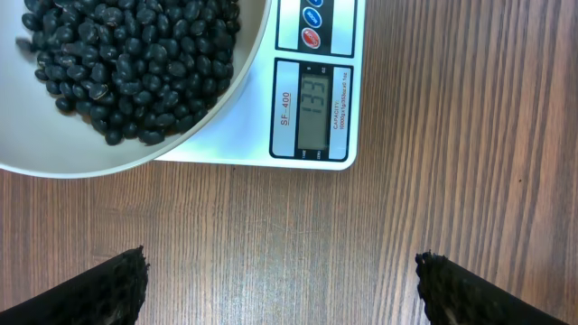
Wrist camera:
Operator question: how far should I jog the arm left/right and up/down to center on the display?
Right: 1.7 centimeters, up: 1.5 centimeters.

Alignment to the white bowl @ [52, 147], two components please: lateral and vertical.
Left: 11.7 centimeters, up: 1.6 centimeters.

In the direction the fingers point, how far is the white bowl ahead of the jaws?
Roughly 6.2 centimeters.

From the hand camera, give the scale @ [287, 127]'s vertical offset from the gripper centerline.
Up: 0.6 centimeters.

